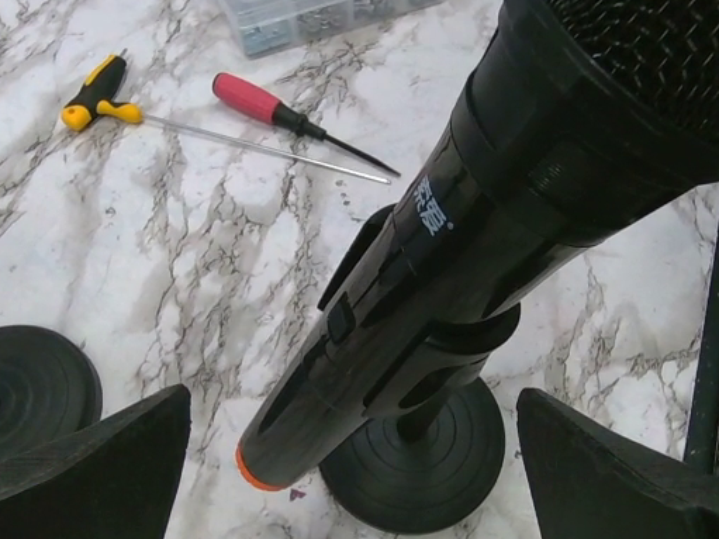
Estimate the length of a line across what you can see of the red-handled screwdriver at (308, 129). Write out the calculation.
True size ≈ 16.2 cm
Opposite edges: (214, 82), (400, 175)
Apparent size = √((400 - 214)² + (175 - 82)²) = 208 px
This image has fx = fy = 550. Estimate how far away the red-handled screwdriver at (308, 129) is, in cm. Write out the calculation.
Depth = focal length × true size / apparent size = 550 × 16.2 / 208 = 42.8 cm
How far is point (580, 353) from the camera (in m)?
0.359
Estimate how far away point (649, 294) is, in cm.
37.8
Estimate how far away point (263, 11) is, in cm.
43.7
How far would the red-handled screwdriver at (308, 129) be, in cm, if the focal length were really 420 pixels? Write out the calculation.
Depth = focal length × true size / apparent size = 420 × 16.2 / 208 = 32.7 cm
